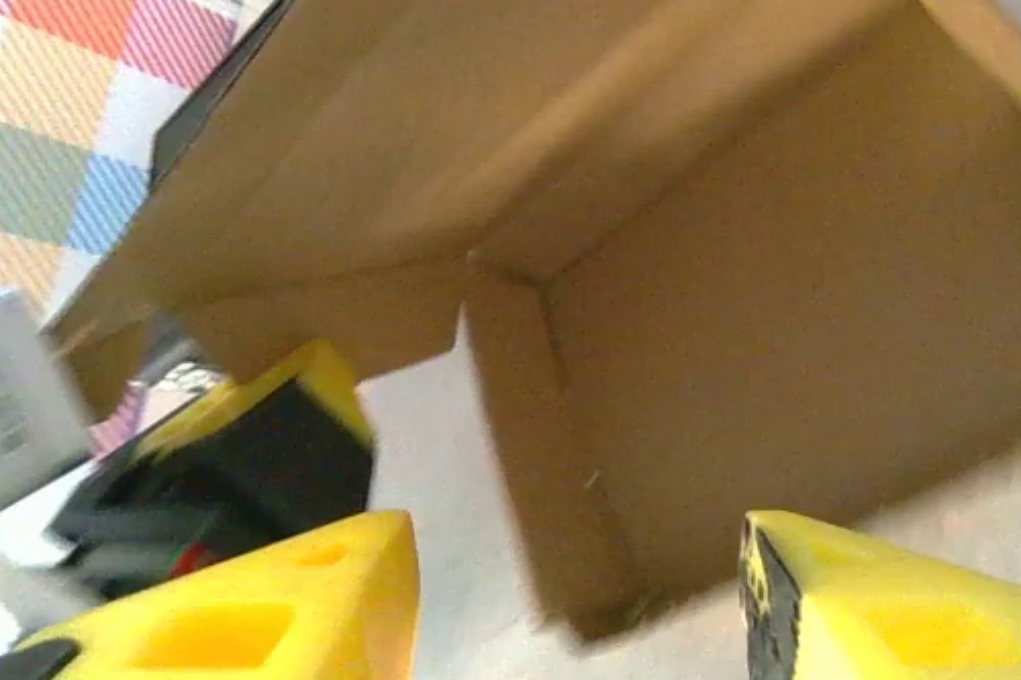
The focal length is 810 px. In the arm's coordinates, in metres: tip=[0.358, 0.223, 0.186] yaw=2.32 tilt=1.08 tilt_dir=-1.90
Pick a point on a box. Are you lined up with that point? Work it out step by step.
Box: pixel (636, 84)
Going straight down, the gripper lands at: (1014, 581)
Offset right in the picture ≈ -0.052 m
Offset up in the picture ≈ 0.140 m
Picture right, in the arm's axes = (cos(yaw), sin(yaw)) = (cos(2.32), sin(2.32)) = (-0.681, 0.732)
Picture up, in the arm's axes = (-sin(yaw), cos(yaw)) = (-0.732, -0.681)
Move = offset right · picture right + offset up · picture up = -0.052 · (-0.681, 0.732) + 0.140 · (-0.732, -0.681) = (-0.067, -0.133) m
Target = tip + move = (0.358, 0.223) + (-0.067, -0.133) = (0.291, 0.090) m
Length of the move = √((-0.067)² + (-0.133)²) = 0.149 m
Lined up (within 0.02 m)? 0.149 ≥ 0.02, so no
